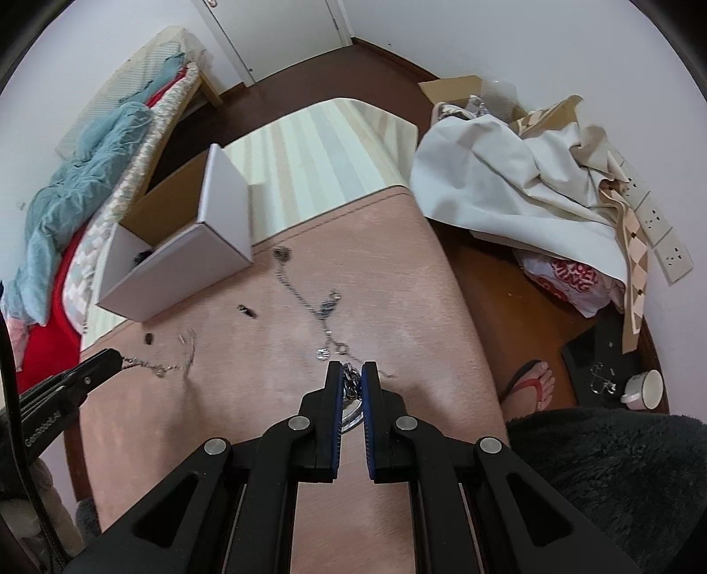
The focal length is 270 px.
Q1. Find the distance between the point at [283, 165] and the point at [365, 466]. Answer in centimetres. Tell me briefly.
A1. roughly 30.4 centimeters

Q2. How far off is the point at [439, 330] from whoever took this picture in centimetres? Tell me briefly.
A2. About 17.3 centimeters.

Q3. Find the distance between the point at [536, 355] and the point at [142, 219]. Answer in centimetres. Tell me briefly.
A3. They're about 77.0 centimeters apart.

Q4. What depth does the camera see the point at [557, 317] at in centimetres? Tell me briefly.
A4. I'd estimate 52.5 centimeters.

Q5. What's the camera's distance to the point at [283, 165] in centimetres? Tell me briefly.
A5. 27.9 centimeters or so.

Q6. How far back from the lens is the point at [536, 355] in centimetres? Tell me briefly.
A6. 51.4 centimeters or so.

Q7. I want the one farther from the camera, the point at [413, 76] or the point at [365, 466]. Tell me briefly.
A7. I'd go with the point at [413, 76].

